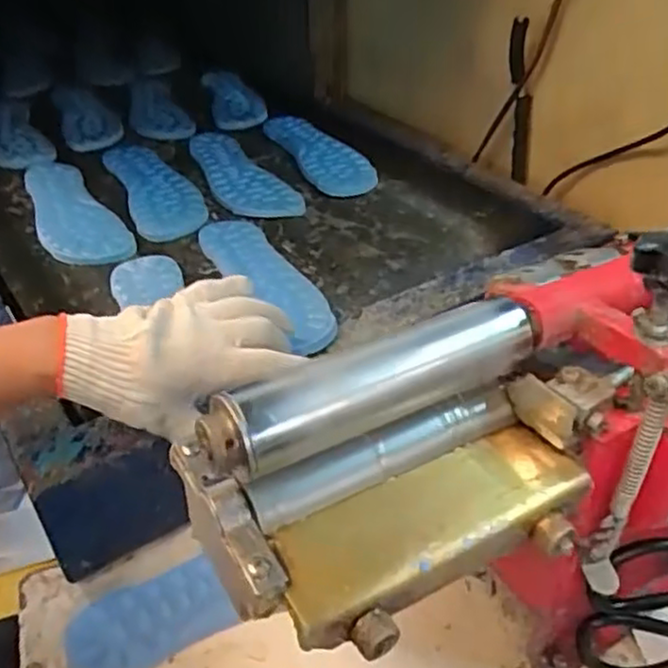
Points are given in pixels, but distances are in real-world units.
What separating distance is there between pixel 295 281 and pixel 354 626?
1.281 feet

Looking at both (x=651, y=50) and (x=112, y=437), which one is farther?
(x=651, y=50)

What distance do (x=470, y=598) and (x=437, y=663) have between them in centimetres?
5.5

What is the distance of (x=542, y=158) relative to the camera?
79.3 cm

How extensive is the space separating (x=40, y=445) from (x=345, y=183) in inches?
18.67

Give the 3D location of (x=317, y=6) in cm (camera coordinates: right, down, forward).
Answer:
(-2.3, -46.6, 99.4)

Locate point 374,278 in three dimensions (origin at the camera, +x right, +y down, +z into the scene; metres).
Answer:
(0.038, -0.052, 0.654)

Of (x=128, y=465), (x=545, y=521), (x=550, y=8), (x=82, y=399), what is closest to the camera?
(x=545, y=521)

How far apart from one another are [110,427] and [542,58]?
586 mm

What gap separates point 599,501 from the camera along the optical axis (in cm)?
37.8

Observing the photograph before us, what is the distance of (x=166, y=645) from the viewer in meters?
0.460

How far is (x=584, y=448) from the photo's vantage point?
35.1 centimetres

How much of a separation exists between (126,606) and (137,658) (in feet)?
0.142

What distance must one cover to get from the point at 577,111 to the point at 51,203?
57.3 cm

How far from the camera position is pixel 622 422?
35.5 cm

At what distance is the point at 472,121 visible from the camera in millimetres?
1024

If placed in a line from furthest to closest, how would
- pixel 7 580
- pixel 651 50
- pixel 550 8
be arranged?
pixel 7 580 → pixel 550 8 → pixel 651 50

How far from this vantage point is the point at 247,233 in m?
0.710

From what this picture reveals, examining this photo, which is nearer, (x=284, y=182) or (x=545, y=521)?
(x=545, y=521)

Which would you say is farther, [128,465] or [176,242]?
[176,242]

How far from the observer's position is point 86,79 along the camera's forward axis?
3.638 ft

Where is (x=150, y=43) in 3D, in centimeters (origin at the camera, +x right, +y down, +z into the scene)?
(-29.1, -46.0, 110.9)

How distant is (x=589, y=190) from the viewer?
0.767m
